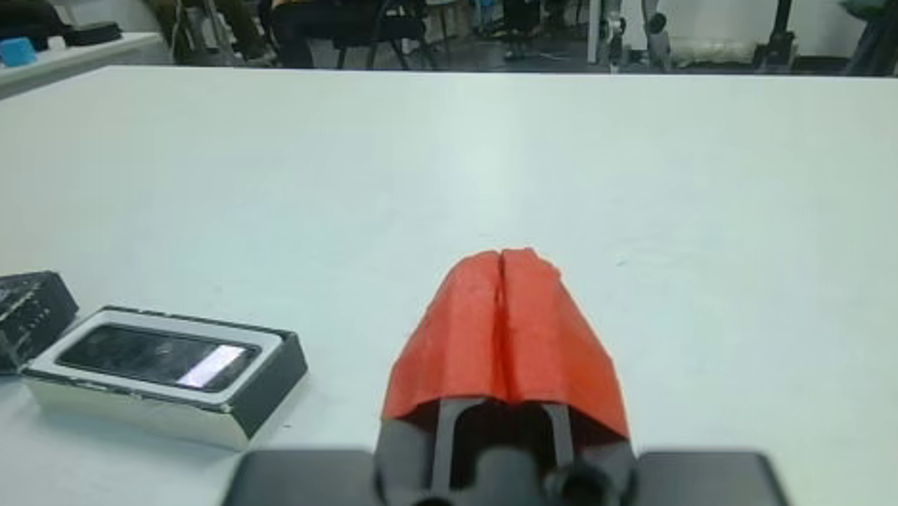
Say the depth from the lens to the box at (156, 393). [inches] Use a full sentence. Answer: In camera coordinates, the box at (156, 393) has a depth of 8.6 inches.
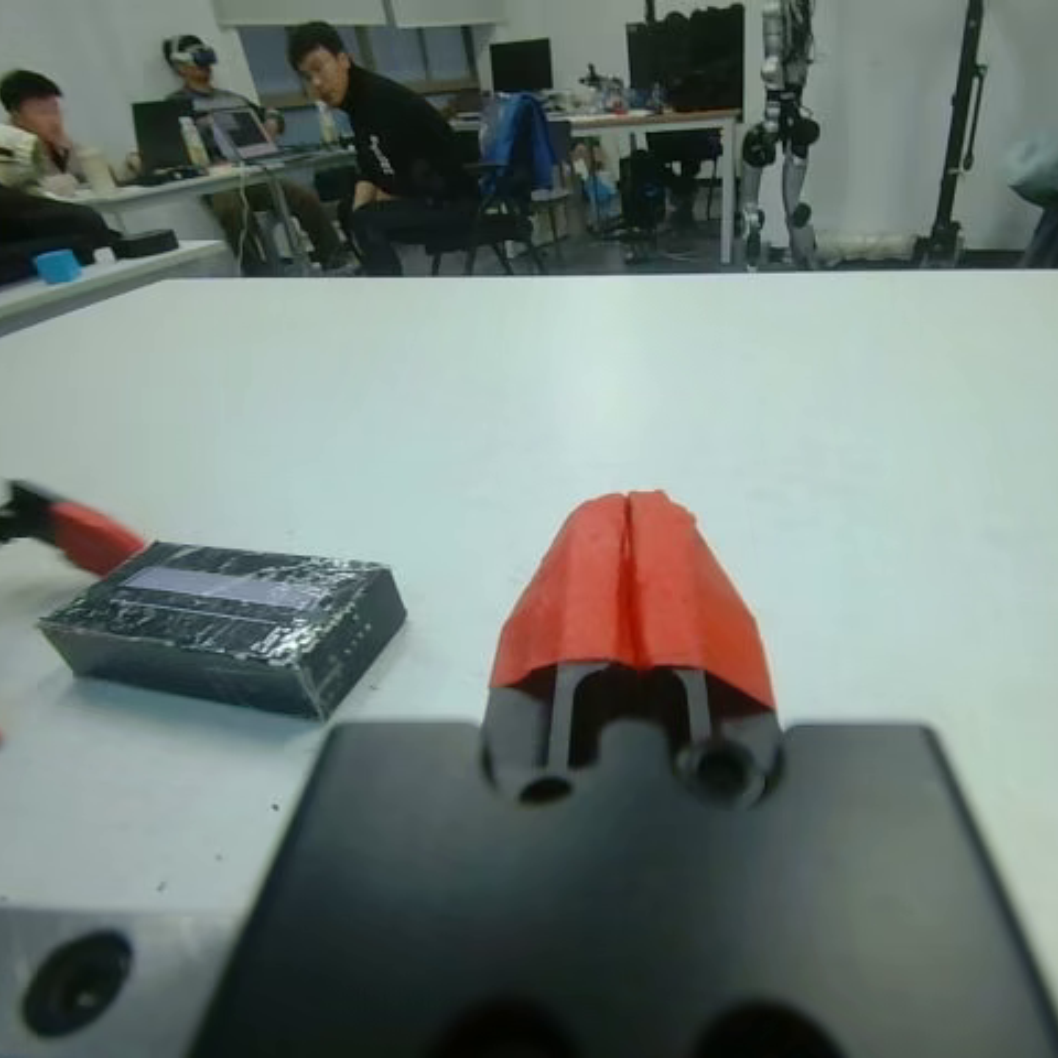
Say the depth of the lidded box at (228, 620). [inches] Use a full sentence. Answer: In camera coordinates, the lidded box at (228, 620) has a depth of 9.0 inches.
